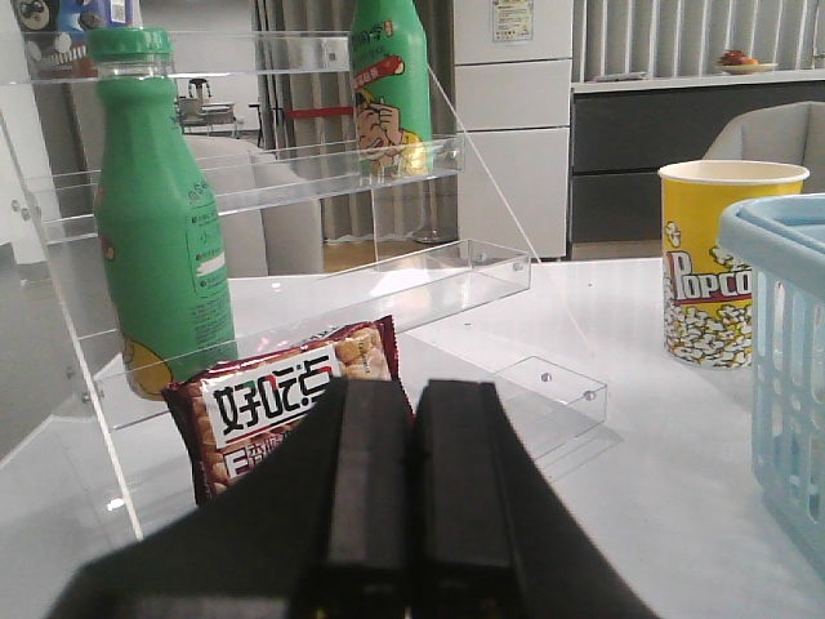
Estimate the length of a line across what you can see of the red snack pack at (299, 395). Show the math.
Physical span ≈ 13.3 cm
Endpoints: (186, 443), (396, 355)
Span in pixels = √((396 - 186)² + (443 - 355)²) = 228 px
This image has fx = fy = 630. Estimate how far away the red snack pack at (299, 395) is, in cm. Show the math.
Depth = focal length × physical span / span in pixels = 630 × 13.3 / 228 = 36.8 cm
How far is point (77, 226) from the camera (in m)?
0.39
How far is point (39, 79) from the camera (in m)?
0.43
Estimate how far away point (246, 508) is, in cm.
7.4
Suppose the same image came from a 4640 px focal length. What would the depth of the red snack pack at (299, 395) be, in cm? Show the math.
Depth = focal length × physical span / span in pixels = 4640 × 13.3 / 228 = 270.7 cm
